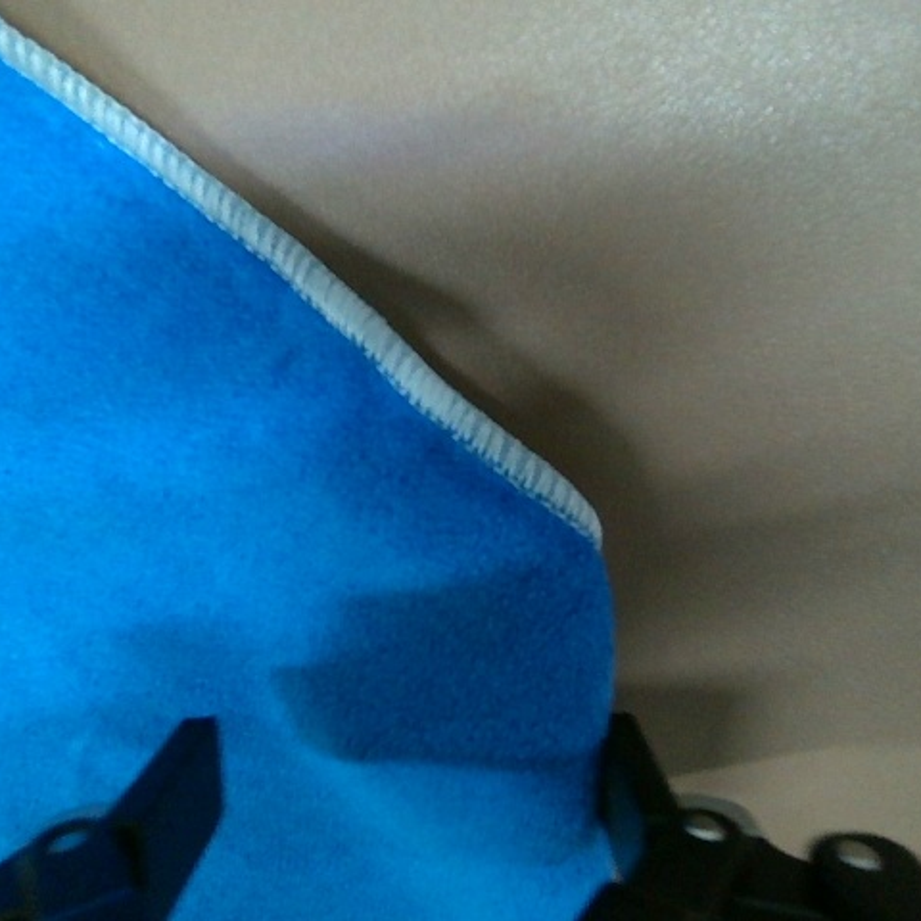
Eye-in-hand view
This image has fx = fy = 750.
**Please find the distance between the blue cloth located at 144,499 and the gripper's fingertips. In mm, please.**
76 mm

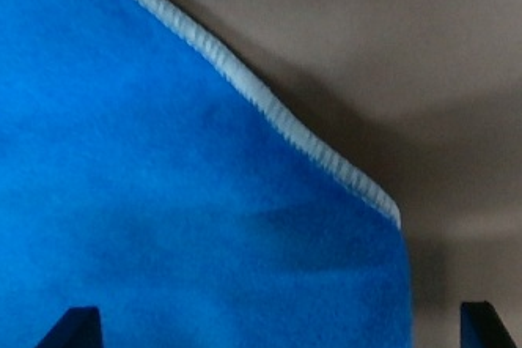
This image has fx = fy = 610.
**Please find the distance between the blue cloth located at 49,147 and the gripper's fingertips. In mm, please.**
92 mm

